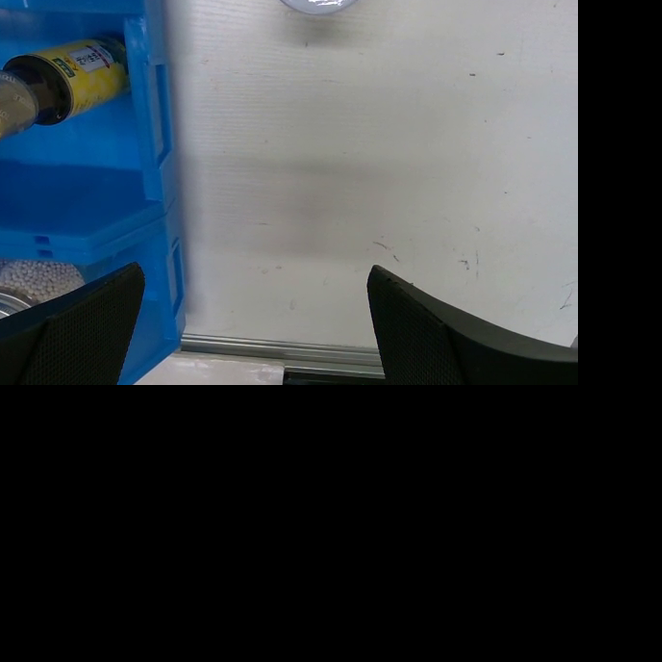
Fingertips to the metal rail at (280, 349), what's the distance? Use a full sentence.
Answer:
The straight-line distance between the gripper tips and the metal rail at (280, 349) is 32.5 cm.
